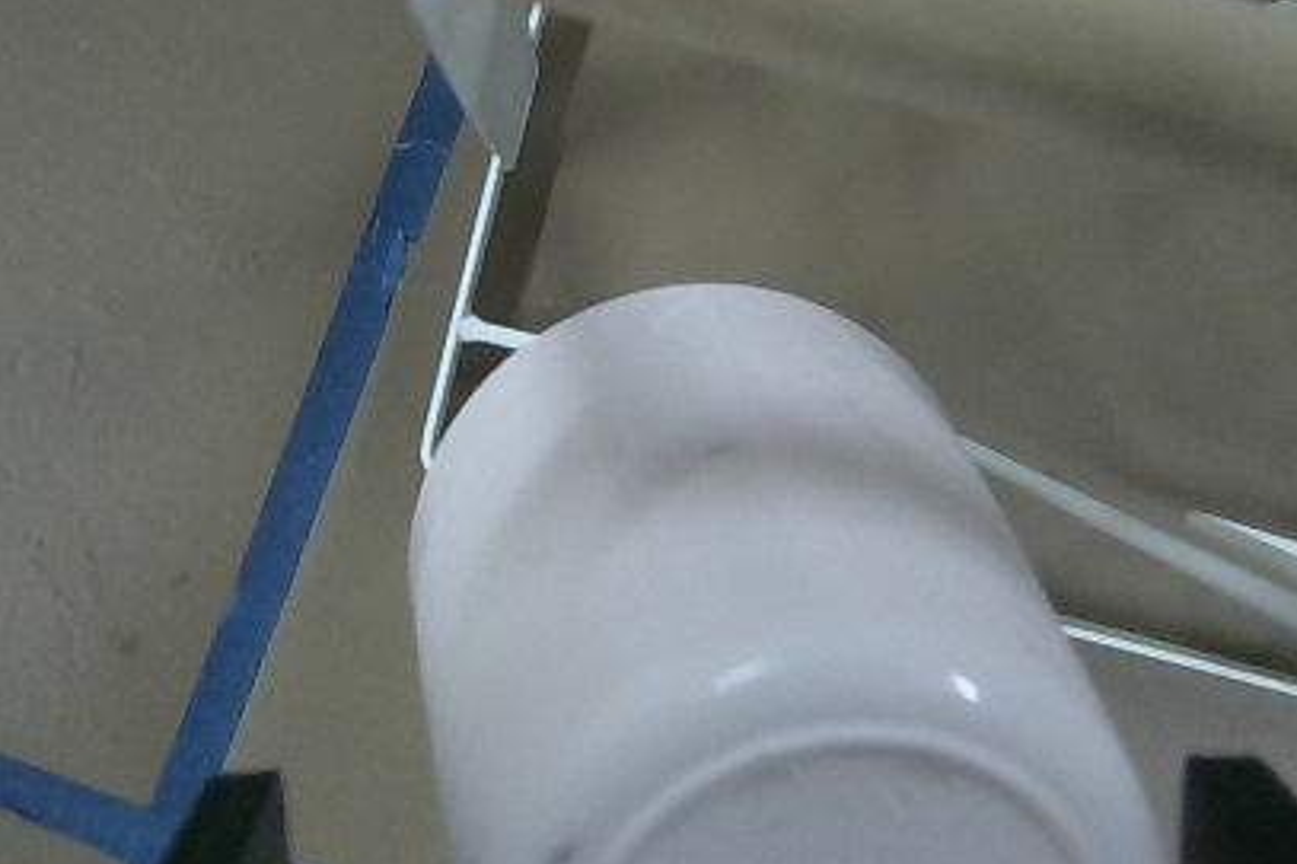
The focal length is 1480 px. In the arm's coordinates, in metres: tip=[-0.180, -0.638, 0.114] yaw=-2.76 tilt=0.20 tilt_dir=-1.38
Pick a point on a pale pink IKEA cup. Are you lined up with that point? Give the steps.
Pale pink IKEA cup: pixel (782, 760)
Where the gripper would land: (724, 798)
Gap right in the picture ≈ 0.000 m
Gap up in the picture ≈ 0.016 m
Picture right, in the arm's axes = (cos(yaw), sin(yaw)) = (cos(-2.76), sin(-2.76)) = (-0.928, -0.372)
Picture up, in the arm's axes = (-sin(yaw), cos(yaw)) = (0.372, -0.928)
Move = gap right · picture right + gap up · picture up = 0.000 · (-0.928, -0.372) + 0.016 · (0.372, -0.928) = (0.006, -0.015) m
Target = tip + move = (-0.180, -0.638) + (0.006, -0.015) = (-0.174, -0.653) m
Length of the move = √(0.006² + (-0.015)²) = 0.016 m
Lined up (within 0.02 m)? 0.016 < 0.02, so yes
